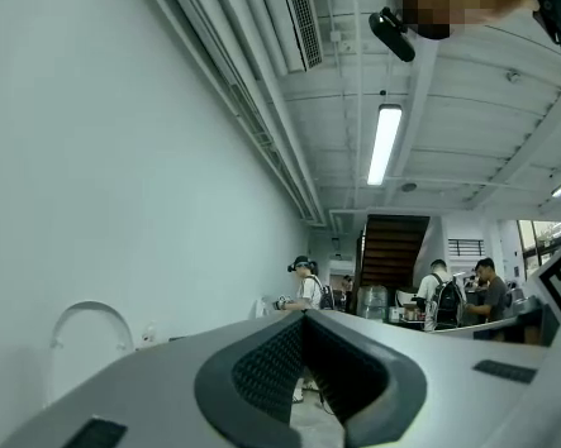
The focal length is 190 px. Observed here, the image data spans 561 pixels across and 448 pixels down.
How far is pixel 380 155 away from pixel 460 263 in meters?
3.09

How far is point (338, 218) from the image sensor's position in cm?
387.6

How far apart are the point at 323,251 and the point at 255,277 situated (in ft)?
8.18

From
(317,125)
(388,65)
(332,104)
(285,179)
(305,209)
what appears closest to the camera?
(388,65)

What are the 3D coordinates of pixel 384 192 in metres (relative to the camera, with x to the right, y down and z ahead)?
(1.731, -0.518, 2.907)

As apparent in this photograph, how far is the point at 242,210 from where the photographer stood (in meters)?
1.93

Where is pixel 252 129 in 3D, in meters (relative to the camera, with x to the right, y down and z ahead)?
(-0.291, -0.940, 1.800)

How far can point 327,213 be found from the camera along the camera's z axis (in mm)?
3807

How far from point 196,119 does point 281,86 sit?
2.923 ft

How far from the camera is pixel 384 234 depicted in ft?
12.19

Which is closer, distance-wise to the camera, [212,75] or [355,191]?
[212,75]

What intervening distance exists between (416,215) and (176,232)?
12.876 ft

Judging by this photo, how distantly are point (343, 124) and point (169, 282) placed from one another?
6.990ft

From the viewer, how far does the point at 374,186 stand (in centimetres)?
283.9

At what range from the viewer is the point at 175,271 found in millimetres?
1183

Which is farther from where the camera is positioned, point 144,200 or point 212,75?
point 212,75

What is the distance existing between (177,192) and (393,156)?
92.35 inches

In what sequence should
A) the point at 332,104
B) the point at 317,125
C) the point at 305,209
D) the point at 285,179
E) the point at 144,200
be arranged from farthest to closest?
1. the point at 305,209
2. the point at 285,179
3. the point at 317,125
4. the point at 332,104
5. the point at 144,200

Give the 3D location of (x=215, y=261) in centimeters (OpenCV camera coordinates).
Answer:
(-54.2, 31.3, 157.5)

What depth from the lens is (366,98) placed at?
146.8cm

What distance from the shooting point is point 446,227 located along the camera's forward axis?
9.170 ft

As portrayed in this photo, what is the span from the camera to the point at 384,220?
11.851 feet

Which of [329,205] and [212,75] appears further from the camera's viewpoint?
[329,205]
